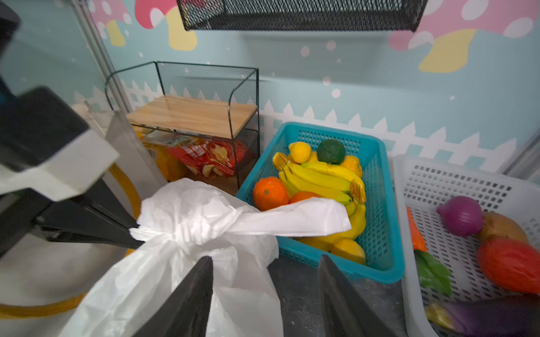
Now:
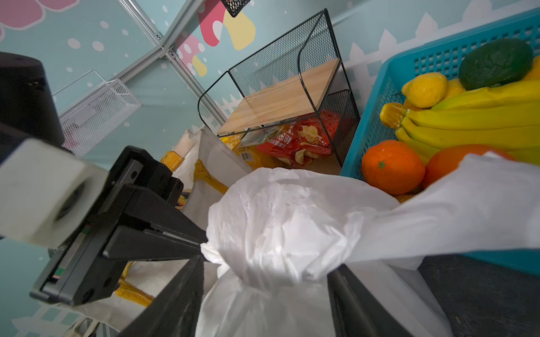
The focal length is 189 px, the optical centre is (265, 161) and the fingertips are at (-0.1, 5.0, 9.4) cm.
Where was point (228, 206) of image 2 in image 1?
[159, 199]
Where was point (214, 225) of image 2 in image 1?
[148, 210]
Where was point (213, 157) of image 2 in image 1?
[119, 144]
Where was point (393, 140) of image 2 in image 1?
[276, 178]
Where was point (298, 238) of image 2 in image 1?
[212, 210]
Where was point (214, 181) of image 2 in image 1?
[115, 168]
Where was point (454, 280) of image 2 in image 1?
[287, 276]
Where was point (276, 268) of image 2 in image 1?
[194, 226]
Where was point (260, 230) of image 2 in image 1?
[185, 212]
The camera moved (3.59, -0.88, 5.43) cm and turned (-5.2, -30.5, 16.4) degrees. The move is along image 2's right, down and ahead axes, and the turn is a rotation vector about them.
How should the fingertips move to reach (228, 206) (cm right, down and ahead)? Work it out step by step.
Match in image 1: (159, 199)
Lens distortion: small
Without the rotation = (159, 199) rotated by (5.2, 30.5, -16.4) degrees = (279, 189)
Parallax in x = 279 − 228 = 51 px
Pixels from centre = 279 − 265 = 14 px
Depth = (focal length × move right − pixels from centre × move ahead) / parallax = (189 × 3.59 − 14 × 5.43) / 51 = (678.51 − 76.02) / 51 = 602.49 / 51 = 11.8 cm
Right of the camera ≈ -2.3 cm
Down from the camera ≈ 2.6 cm
From the fingertips = (right, down, depth) − fingertips = (-2.3, 2.6, 11.8) − (-0.1, 5.0, 9.4) = (-2.2, -2.4, 2.4) cm
Would closing now pinch that exact spot? no
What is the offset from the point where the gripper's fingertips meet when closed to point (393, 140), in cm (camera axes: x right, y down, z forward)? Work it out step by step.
Match in image 1: (276, 178)
Lens distortion: small
Without the rotation = (276, 178) rotated by (5.2, 30.5, -16.4) degrees = (393, 141)
Parallax in y = 141 − 140 = 1 px, too small to triangulate
Estimated depth ≈ 24.2 cm
Right of the camera ≈ 16.4 cm
Down from the camera ≈ -2.5 cm
From the fingertips = (right, down, depth) − fingertips = (16.4, -2.5, 24.2) − (-0.1, 5.0, 9.4) = (16.5, -7.5, 14.8) cm
Would closing now pinch that exact spot? no
